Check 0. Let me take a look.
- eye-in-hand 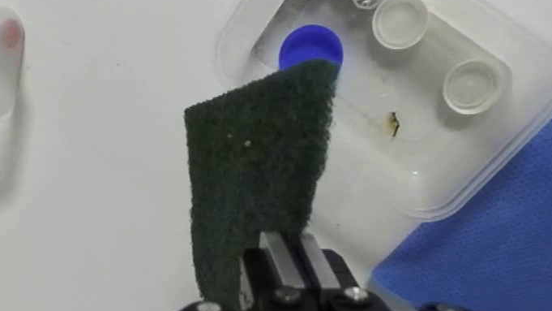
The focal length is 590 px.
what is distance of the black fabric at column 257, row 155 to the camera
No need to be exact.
About 18 cm.

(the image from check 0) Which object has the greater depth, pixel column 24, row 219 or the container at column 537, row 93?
Pixel column 24, row 219.

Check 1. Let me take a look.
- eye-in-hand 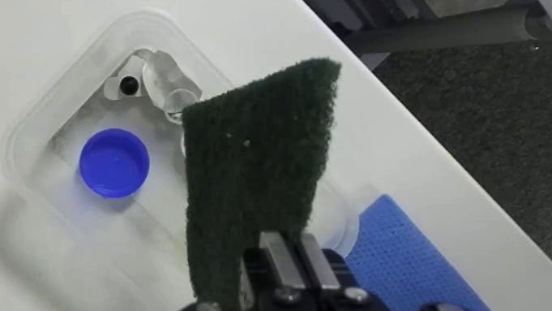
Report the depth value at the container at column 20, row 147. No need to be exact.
About 32 cm.

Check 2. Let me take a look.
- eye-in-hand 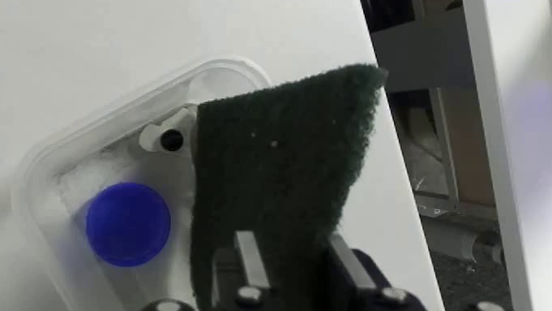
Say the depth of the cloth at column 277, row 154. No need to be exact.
About 17 cm.

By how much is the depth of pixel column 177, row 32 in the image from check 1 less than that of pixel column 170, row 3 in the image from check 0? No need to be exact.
7 cm.

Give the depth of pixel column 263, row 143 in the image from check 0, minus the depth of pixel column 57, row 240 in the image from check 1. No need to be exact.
-15 cm.

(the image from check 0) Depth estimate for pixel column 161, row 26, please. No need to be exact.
About 40 cm.

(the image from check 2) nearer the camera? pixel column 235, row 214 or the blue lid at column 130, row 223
Pixel column 235, row 214.

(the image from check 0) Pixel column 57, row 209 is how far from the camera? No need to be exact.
About 45 cm.

